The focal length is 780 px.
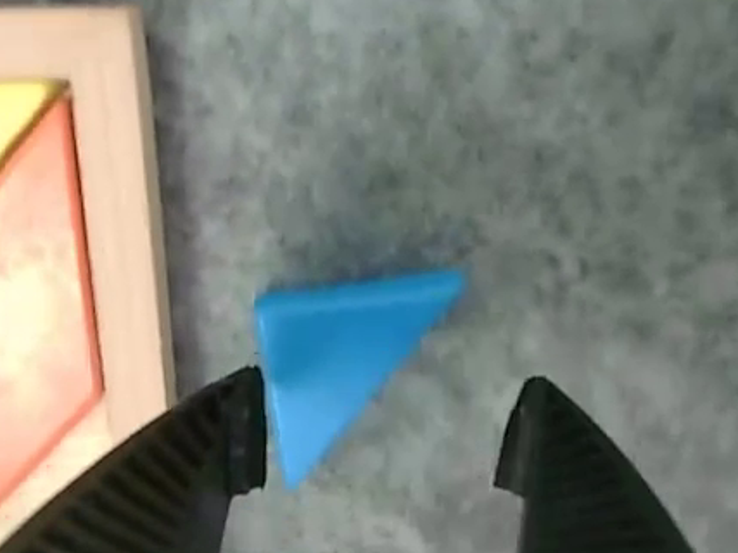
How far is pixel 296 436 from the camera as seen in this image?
13.3cm

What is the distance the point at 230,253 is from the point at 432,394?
4.3 cm

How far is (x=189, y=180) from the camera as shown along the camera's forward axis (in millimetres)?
125

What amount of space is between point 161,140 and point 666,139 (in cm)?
7.9

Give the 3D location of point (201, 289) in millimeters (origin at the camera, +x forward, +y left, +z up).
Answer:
(131, 28, -2)

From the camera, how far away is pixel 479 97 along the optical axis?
12.2 centimetres

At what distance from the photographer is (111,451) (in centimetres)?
10.1

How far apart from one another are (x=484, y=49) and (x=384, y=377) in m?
0.055

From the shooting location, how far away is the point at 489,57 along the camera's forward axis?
12.0 centimetres

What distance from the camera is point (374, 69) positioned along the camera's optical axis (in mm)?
120

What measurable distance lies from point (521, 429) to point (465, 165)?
0.137ft

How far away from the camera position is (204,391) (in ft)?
0.376

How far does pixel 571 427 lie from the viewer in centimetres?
11.0

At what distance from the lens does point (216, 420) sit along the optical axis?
110mm

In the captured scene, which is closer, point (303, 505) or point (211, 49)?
point (211, 49)

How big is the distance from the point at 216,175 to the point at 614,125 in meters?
0.063

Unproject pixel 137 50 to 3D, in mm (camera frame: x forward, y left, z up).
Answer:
(112, 34, 33)

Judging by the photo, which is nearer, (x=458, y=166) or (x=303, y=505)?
(x=458, y=166)

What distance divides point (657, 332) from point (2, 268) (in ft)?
0.356

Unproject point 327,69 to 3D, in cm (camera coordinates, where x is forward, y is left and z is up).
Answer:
(12.0, 0.6, 3.2)
